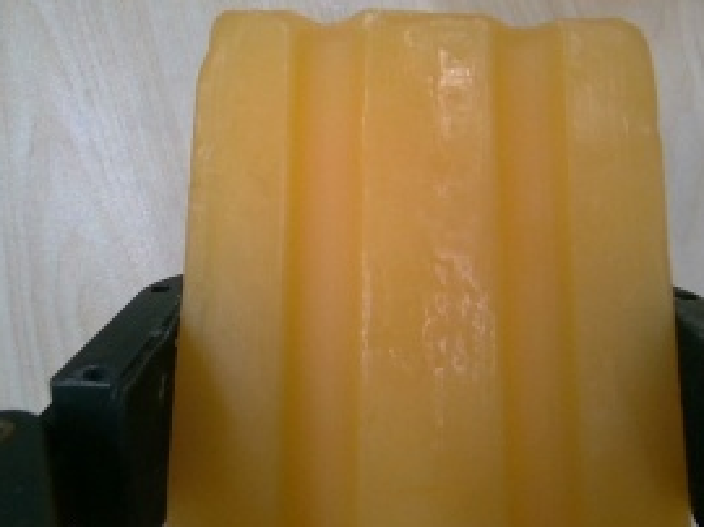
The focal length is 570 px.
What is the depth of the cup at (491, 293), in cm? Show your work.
True size ≈ 6.7 cm
Endpoints: (183, 293), (671, 293)
Size in the image = 671 - 183 = 488 px
Depth = focal length · true size / size in the image = 570 · 6.7 / 488 = 7.8 cm
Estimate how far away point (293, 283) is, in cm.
7.7
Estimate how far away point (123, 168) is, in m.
0.165
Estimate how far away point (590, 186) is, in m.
0.079
